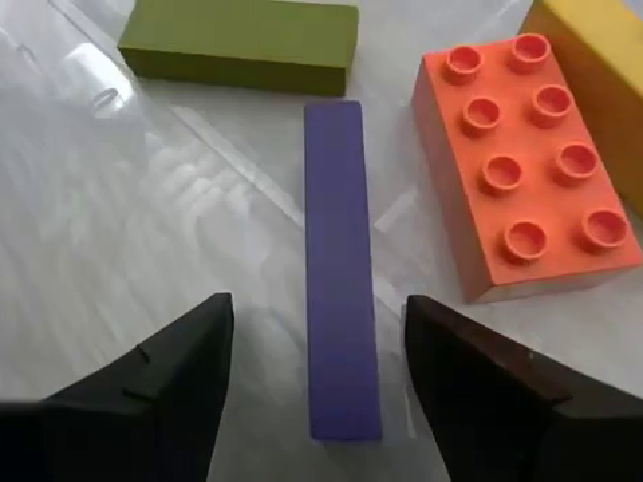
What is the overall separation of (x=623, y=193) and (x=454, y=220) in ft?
0.15

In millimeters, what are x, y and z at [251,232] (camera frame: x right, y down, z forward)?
(-19, -2, 118)

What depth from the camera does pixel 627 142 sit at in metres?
0.11

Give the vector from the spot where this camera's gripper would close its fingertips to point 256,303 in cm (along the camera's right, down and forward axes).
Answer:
(-1.7, -0.2, 0.2)

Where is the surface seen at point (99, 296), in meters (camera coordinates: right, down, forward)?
(-0.061, 0.015, 0.114)

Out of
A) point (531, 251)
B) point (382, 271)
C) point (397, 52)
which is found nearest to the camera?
point (531, 251)

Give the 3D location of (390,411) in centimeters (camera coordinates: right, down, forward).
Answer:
(1.6, 3.9, 10.1)

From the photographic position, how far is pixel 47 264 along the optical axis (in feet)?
0.39

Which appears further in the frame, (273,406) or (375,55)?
(375,55)

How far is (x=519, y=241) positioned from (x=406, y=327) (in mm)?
33

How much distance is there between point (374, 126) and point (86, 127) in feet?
0.30

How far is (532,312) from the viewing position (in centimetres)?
10.8

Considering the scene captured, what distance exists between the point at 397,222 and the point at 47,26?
0.14 metres

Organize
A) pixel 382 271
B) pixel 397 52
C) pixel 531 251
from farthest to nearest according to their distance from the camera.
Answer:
pixel 397 52, pixel 382 271, pixel 531 251

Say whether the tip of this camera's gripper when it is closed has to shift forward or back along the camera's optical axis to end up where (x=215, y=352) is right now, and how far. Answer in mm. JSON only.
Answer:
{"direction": "back", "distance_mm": 27}

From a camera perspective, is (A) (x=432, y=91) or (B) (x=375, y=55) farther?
(B) (x=375, y=55)

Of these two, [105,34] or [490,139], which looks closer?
[490,139]

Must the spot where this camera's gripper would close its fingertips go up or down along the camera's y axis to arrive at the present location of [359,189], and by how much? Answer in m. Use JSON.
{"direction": "up", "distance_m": 0.030}

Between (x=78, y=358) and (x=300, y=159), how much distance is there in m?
0.08

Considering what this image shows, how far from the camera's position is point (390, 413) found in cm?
10.1

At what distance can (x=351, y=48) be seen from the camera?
4.73 inches

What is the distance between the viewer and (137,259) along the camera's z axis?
0.12 m

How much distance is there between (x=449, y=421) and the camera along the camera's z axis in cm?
9.0

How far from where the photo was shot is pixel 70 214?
0.403ft

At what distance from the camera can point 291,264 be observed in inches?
4.50

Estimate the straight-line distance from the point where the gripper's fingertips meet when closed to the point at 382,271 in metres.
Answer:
0.02

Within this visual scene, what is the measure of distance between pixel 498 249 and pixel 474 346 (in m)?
0.02
